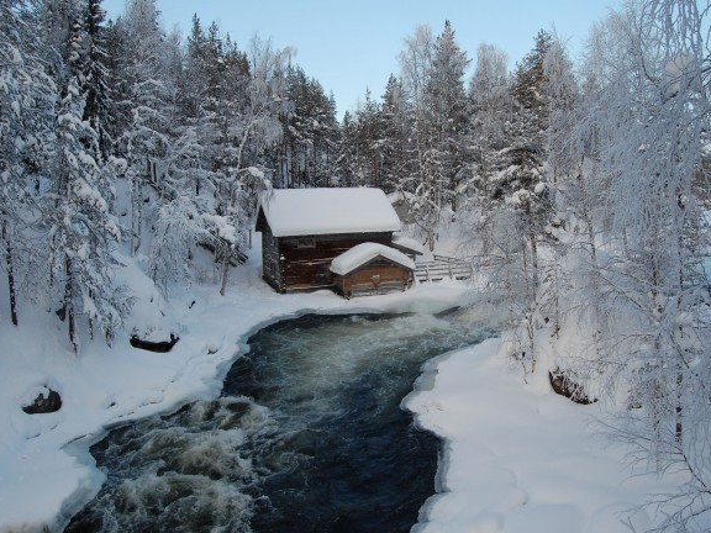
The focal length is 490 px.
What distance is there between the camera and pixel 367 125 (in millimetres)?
51309

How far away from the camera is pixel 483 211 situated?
17.2 metres

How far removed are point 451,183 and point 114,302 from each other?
33.3 m

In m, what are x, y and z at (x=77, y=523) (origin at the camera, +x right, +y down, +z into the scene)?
(-5.15, 4.76, 8.99)

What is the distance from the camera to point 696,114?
3314 millimetres

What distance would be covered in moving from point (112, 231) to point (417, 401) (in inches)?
415

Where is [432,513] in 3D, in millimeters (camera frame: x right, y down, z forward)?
(1384, 4441, 8707)

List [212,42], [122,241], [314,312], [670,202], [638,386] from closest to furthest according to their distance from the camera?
1. [670,202]
2. [638,386]
3. [122,241]
4. [314,312]
5. [212,42]

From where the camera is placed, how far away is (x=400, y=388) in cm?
1511

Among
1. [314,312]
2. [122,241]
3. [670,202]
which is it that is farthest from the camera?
[314,312]

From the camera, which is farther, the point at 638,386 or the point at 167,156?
the point at 167,156

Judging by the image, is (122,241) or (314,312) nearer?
(122,241)

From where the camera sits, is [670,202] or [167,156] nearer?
[670,202]

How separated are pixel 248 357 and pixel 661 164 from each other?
16831 millimetres

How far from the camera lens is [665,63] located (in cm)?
328

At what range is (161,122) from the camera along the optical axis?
89.5 feet

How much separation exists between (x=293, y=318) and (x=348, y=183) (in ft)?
107

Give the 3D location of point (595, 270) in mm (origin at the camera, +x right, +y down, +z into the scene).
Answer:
(4563, 82, 9215)

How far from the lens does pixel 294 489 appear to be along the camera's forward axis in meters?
10.00

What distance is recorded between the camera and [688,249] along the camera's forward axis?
6.38 m

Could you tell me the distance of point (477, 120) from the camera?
124 ft

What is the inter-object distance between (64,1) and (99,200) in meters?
16.2

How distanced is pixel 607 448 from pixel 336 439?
603 cm
